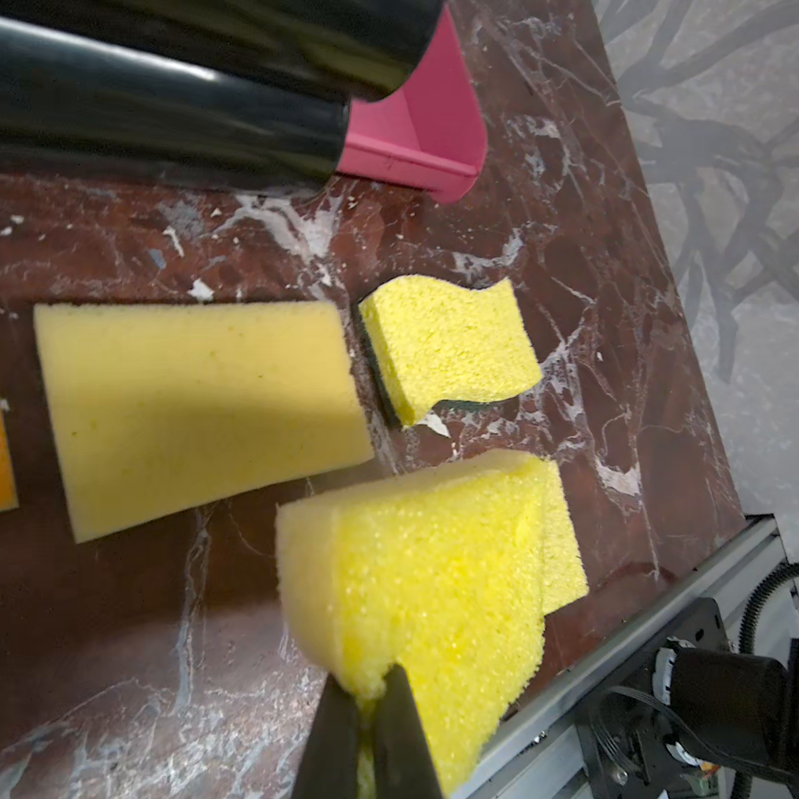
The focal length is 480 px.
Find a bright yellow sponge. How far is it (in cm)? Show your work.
Pixel: (448, 333)
Edges: (431, 278), (469, 401)
Apparent size = √((469 - 431)² + (401 - 278)²) = 129 px
True size ≈ 6.5 cm
Distance = focal length × true size / apparent size = 480 × 6.5 / 129 = 24.2 cm
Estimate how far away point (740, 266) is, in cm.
53.0
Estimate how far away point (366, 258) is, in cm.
26.3
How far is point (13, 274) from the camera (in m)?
0.166
